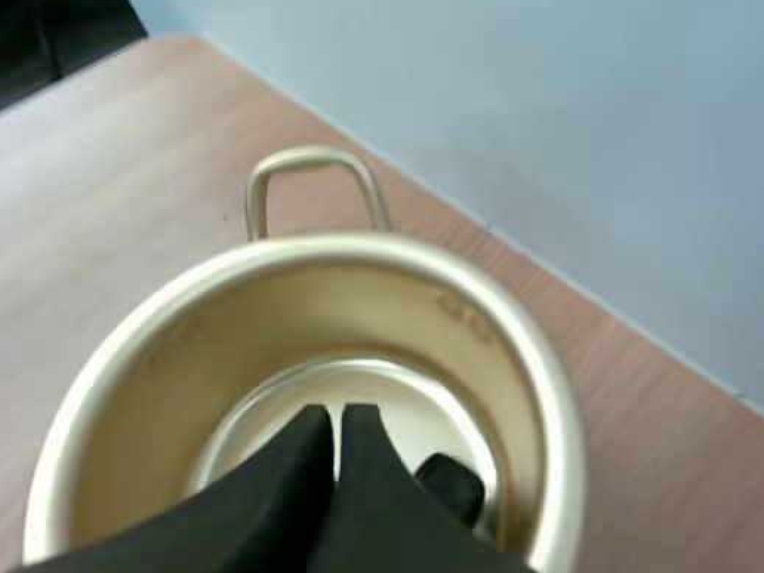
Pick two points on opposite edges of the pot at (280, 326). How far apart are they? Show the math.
Physical size ≈ 15.6 cm
Opposite edges: (98, 348), (568, 381)
Apparent size = √((568 − 98)² + (381 − 348)²) = 471 px
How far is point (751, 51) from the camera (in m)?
0.15
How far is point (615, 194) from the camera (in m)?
0.22
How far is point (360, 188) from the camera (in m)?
0.33
